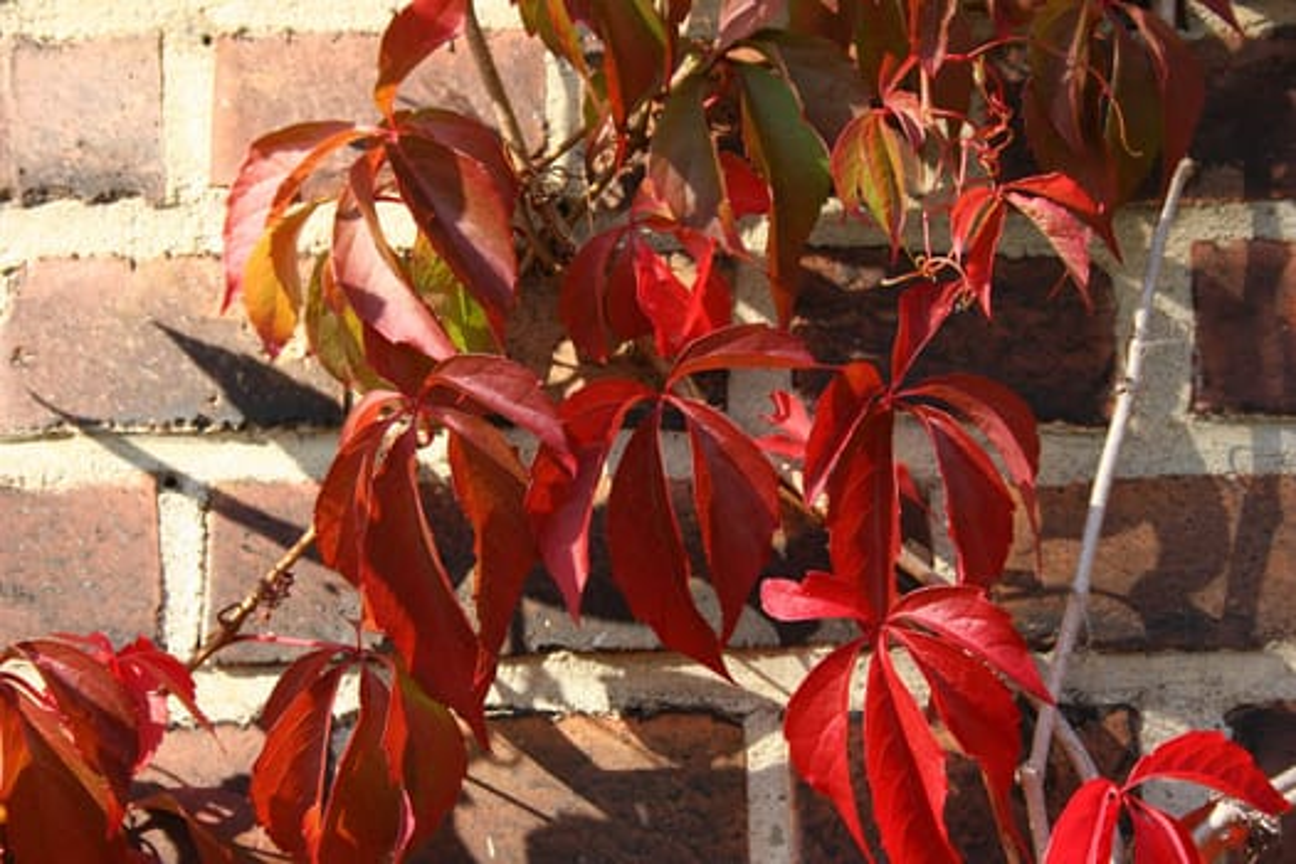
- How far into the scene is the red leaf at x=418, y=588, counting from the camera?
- 73 cm
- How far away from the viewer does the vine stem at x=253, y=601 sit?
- 83 cm
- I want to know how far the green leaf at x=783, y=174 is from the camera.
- 79 cm
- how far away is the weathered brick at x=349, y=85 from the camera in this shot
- 86 cm
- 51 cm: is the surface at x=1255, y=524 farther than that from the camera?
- yes
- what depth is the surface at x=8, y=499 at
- 85 cm
